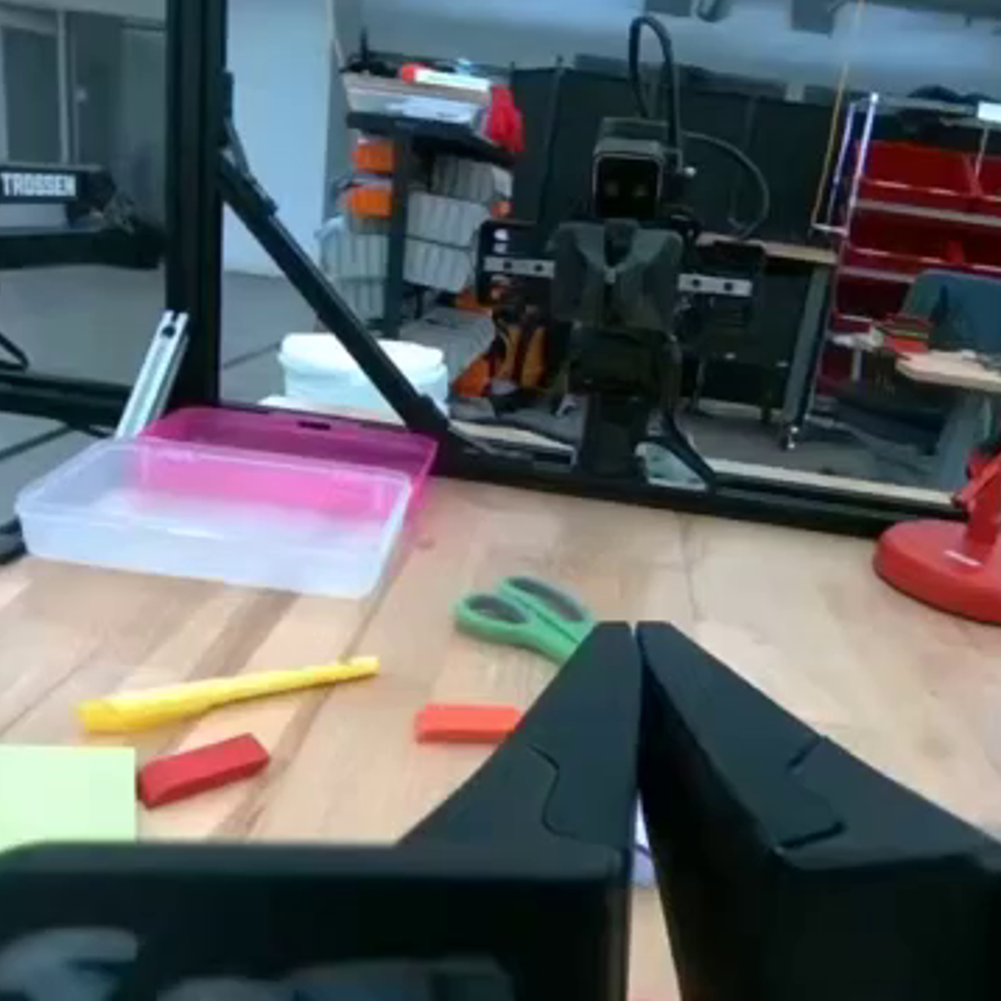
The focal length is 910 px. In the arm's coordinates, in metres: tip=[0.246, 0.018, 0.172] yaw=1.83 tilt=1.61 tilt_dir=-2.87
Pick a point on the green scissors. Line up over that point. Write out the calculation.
Green scissors: at (527, 613)
Where the gripper would land: below the picture
Error right in the picture: about 0.001 m
Error up in the picture: about 0.375 m
Picture right, in the arm's axes = (cos(yaw), sin(yaw)) = (cos(1.83), sin(1.83)) = (-0.256, 0.967)
Picture up, in the arm's axes = (-sin(yaw), cos(yaw)) = (-0.967, -0.256)
Move = error right * picture right + error up * picture up = 0.001 * (-0.256, 0.967) + 0.375 * (-0.967, -0.256) = (-0.363, -0.095) m
Target = tip + move = (0.246, 0.018) + (-0.363, -0.095) = (-0.117, -0.077) m
Distance to move = sqrt((-0.363)^2 + (-0.095)^2) = 0.375 m
Lined up before the move (within 0.02 m)? 0.375 >= 0.02, so no
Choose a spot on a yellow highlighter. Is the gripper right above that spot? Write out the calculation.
Yellow highlighter: at (141, 708)
Where the gripper would land: below the picture
Error right in the picture: about -0.163 m
Error up in the picture: about 0.243 m
Picture right, in the arm's axes = (cos(yaw), sin(yaw)) = (cos(1.83), sin(1.83)) = (-0.256, 0.967)
Picture up, in the arm's axes = (-sin(yaw), cos(yaw)) = (-0.967, -0.256)
Move = error right * picture right + error up * picture up = -0.163 * (-0.256, 0.967) + 0.243 * (-0.967, -0.256) = (-0.193, -0.220) m
Target = tip + move = (0.246, 0.018) + (-0.193, -0.220) = (0.053, -0.202) m
Distance to move = sqrt((-0.193)^2 + (-0.220)^2) = 0.293 m
Lined up (within 0.02 m)? 0.293 >= 0.02, so no
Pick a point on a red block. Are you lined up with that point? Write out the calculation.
Red block: at (180, 775)
Where the gripper would land: below the picture
Error right in the picture: about -0.131 m
Error up in the picture: about 0.204 m
Picture right, in the arm's axes = (cos(yaw), sin(yaw)) = (cos(1.83), sin(1.83)) = (-0.256, 0.967)
Picture up, in the arm's axes = (-sin(yaw), cos(yaw)) = (-0.967, -0.256)
Move = error right * picture right + error up * picture up = -0.131 * (-0.256, 0.967) + 0.204 * (-0.967, -0.256) = (-0.164, -0.179) m
Target = tip + move = (0.246, 0.018) + (-0.164, -0.179) = (0.082, -0.161) m
Distance to move = sqrt((-0.164)^2 + (-0.179)^2) = 0.243 m
Lined up (within 0.02 m)? 0.243 >= 0.02, so no
